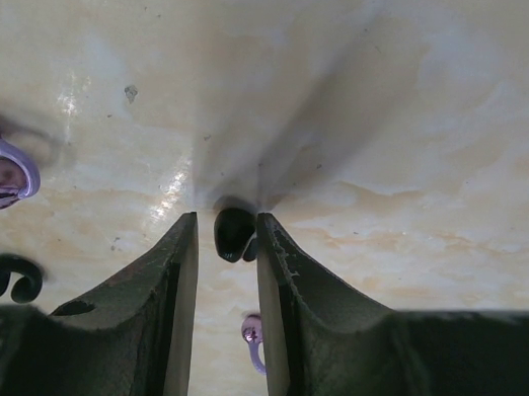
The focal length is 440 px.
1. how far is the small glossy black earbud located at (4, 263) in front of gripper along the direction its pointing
0.3in
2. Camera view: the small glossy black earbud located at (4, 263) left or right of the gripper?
Left
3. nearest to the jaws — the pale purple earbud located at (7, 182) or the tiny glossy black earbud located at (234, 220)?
The tiny glossy black earbud
